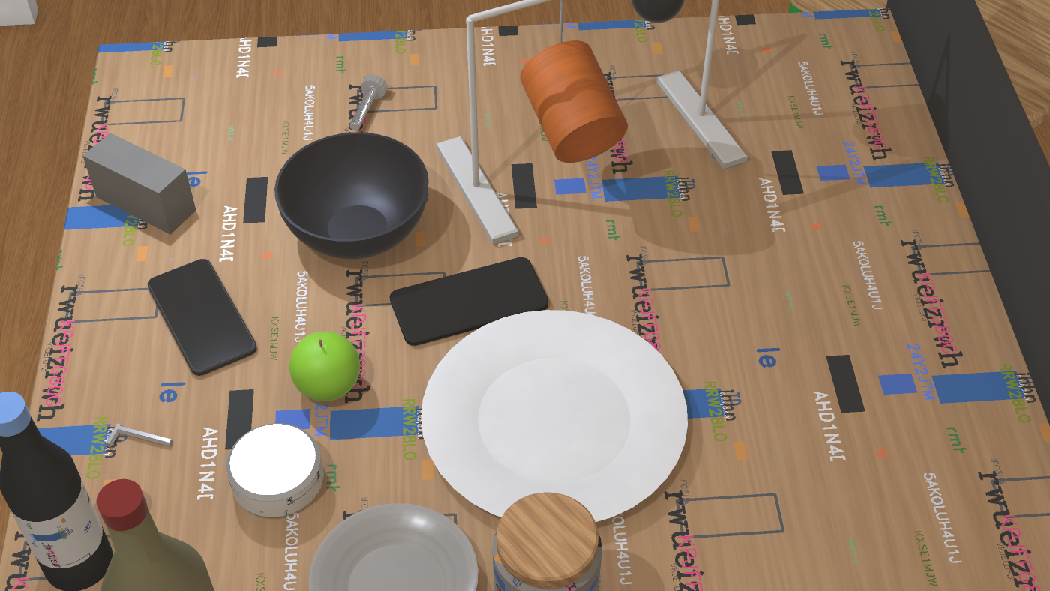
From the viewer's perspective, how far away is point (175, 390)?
1363 millimetres

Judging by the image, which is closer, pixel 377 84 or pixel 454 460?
pixel 454 460

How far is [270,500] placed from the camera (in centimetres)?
124.5

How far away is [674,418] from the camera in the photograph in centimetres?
132.5

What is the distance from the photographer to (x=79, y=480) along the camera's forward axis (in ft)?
3.776

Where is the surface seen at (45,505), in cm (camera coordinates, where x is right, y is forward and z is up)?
(-38.2, 112.0, -16.7)

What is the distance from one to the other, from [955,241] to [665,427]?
1.341 ft

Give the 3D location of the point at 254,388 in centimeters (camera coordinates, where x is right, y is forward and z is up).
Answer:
(-26.3, 136.5, -9.0)

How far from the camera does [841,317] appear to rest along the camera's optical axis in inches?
56.00

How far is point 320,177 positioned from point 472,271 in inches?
8.01

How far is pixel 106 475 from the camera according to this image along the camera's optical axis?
4.266 feet

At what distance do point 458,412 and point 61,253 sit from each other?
18.69 inches

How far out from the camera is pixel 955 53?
60.24 inches

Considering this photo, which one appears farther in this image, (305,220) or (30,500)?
(305,220)

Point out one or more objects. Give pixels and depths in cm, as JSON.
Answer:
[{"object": "bolt", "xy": [370, 92], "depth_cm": 161.5}, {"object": "bowl", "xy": [352, 194], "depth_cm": 152.5}]

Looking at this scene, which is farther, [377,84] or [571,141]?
[377,84]

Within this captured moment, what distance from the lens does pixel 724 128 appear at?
158.7cm

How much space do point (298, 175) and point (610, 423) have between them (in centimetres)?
43.7
